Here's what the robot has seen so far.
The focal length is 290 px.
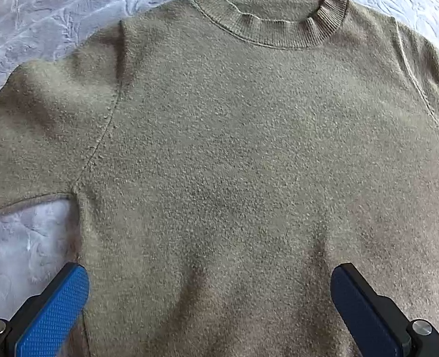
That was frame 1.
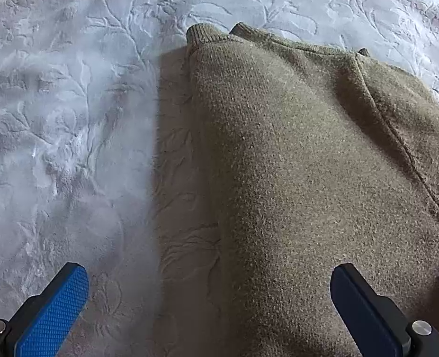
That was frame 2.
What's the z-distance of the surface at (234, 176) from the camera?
That's 17.2 centimetres.
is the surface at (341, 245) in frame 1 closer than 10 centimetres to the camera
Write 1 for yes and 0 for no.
0
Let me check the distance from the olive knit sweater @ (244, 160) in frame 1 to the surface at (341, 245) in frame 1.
Best guess: 10.7 centimetres.
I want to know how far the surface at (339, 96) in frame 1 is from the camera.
The surface at (339, 96) in frame 1 sits about 26.0 centimetres away.
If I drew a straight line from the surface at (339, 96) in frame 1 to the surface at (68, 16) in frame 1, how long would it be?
Best guess: 31.3 centimetres.
